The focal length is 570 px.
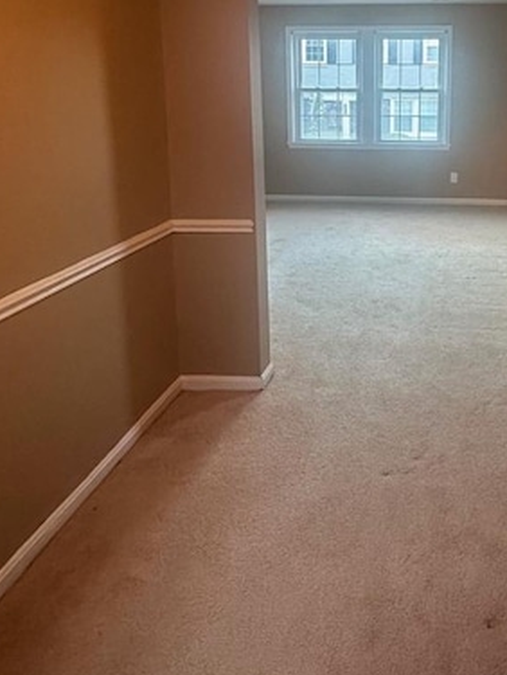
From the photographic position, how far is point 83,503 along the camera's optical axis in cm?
238

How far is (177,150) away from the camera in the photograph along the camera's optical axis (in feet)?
8.53

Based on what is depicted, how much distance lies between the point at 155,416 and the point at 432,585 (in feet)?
4.65

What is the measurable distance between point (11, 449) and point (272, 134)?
5580 millimetres

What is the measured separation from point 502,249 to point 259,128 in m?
3.12

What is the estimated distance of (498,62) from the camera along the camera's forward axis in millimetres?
5603

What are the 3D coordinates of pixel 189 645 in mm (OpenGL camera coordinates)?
(-125, -758, -1803)

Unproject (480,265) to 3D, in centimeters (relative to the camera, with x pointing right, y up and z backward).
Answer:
(188, 60, -442)

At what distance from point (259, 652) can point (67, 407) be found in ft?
3.23

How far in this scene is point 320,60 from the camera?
6310mm

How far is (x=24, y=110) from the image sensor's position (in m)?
1.76

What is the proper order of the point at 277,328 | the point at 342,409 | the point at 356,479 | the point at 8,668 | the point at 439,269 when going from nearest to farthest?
the point at 8,668 < the point at 356,479 < the point at 342,409 < the point at 277,328 < the point at 439,269

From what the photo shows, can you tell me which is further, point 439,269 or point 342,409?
point 439,269

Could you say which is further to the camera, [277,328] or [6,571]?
[277,328]

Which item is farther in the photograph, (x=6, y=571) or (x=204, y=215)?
(x=204, y=215)

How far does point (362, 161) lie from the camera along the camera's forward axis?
656 centimetres

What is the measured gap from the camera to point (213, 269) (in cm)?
277

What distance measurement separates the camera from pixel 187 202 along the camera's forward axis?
2.68 meters

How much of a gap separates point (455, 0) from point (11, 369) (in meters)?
5.77

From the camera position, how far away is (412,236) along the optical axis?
5.28m

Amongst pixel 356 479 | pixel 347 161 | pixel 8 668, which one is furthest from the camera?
pixel 347 161

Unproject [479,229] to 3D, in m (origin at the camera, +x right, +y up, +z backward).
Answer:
(2.30, 1.10, -5.40)

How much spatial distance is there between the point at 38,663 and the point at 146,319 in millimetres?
1194
